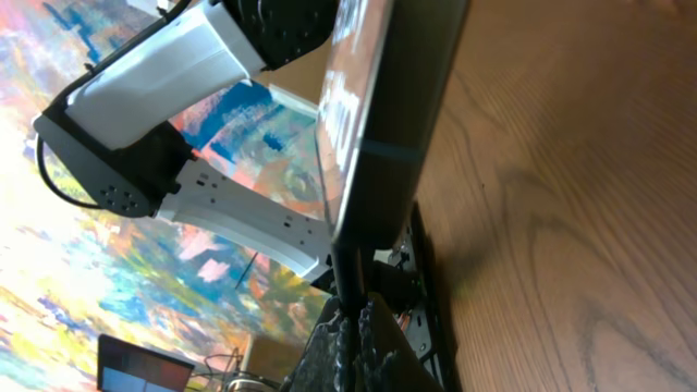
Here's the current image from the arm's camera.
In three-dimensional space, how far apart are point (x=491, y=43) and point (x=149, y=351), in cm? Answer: ~146.7cm
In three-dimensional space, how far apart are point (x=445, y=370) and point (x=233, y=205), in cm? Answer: ~30.0cm
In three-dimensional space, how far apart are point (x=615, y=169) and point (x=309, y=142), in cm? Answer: ~80.0cm
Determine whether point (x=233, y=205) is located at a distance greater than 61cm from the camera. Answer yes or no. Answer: No
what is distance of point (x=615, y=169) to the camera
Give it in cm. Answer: ~31.5cm
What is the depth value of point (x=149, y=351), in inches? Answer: ~51.1in
